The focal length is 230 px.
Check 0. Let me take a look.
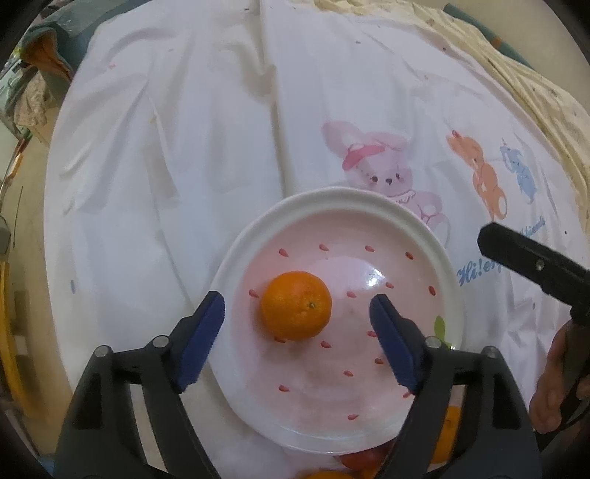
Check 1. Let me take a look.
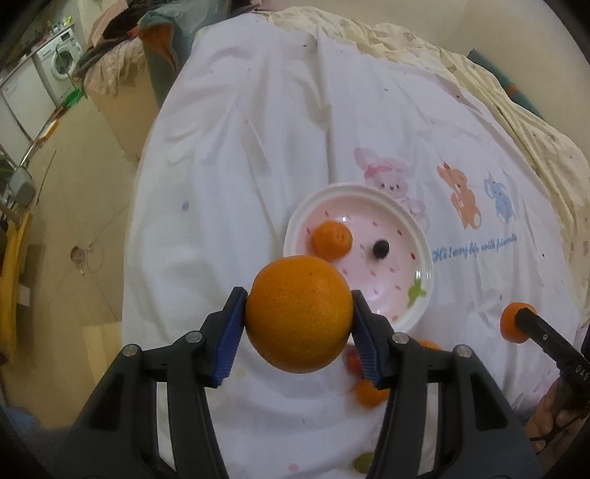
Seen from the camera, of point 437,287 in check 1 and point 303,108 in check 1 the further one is point 303,108 in check 1.
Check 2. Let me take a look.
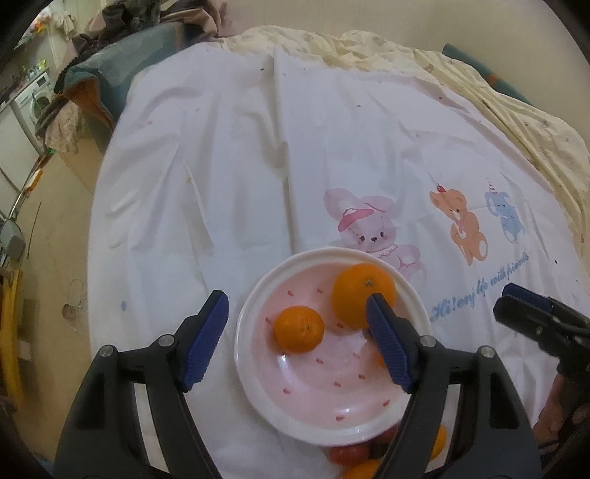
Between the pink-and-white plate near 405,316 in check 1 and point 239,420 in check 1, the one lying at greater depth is the pink-and-white plate near 405,316 in check 1.
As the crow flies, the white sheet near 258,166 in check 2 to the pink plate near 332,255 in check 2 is 15.3 cm.
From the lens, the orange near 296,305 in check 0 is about 12.9 cm away.
